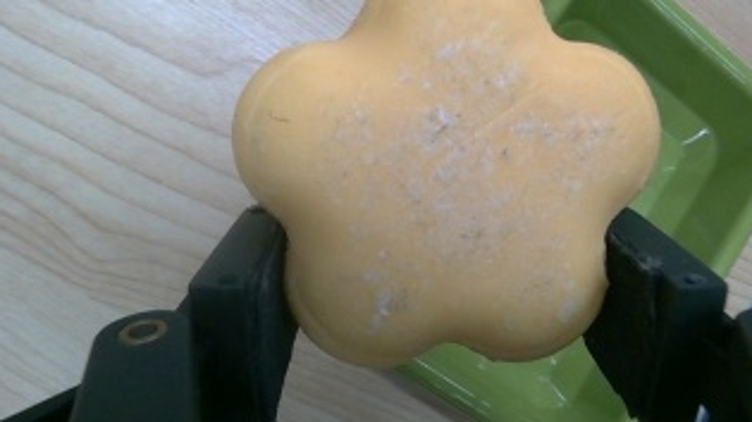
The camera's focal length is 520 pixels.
Would you mind estimating how wide the orange flower-shaped soap is? (Unit: centimeters) Roughly is fine. 6 cm
Give me the range from the camera to the green soap dish. (Unit: centimeters) Roughly is fine. 16 cm
